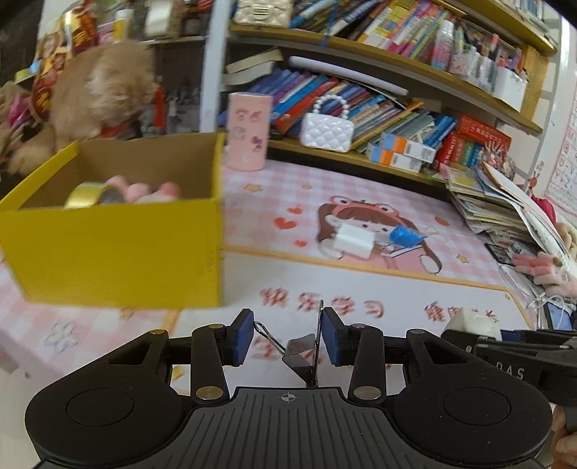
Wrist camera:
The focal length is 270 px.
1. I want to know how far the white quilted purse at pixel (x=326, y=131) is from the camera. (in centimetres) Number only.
60.0
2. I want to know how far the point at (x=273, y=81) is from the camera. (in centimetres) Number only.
59.6
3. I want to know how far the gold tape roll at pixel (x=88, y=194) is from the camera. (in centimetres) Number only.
23.1
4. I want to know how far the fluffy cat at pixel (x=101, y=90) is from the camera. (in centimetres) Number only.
43.2
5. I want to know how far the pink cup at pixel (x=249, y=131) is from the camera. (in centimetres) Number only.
49.1
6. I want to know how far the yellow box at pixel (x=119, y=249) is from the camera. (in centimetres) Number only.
18.3
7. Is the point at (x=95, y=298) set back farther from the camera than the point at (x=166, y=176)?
Nope.
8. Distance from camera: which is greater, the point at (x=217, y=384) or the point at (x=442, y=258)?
point at (x=442, y=258)
